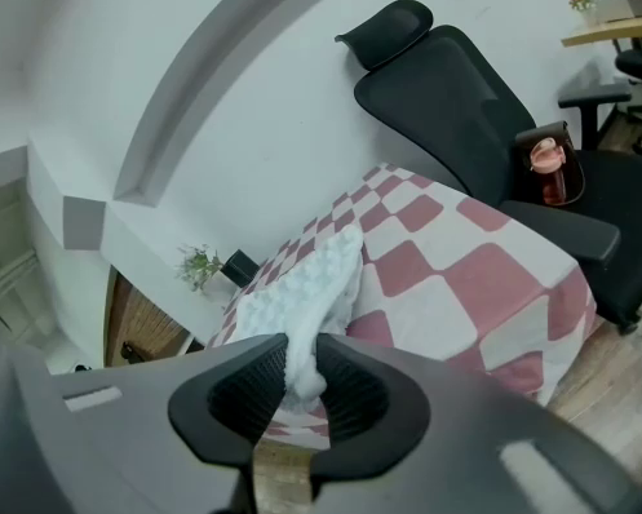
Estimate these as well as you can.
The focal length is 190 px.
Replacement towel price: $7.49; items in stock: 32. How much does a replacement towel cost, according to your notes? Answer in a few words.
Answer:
$7.49
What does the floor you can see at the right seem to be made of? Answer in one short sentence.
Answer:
It seems to be made of wood or a wood-look material.
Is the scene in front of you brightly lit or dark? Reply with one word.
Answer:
Bright
Please determine how far apart the surface at (441, 180) and the surface at (482, 264) are.
Answer:
26.0 inches.
If you stretched a string from the potted plant seen at (203, 266) straight to the red-and-white checked table seen at (474, 269), how long would it be?
Answer:
30.0 inches.
What depth does the camera see the surface at (278, 113) at?
Answer:
22.0 inches.
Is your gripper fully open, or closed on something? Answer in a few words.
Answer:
Closed on something
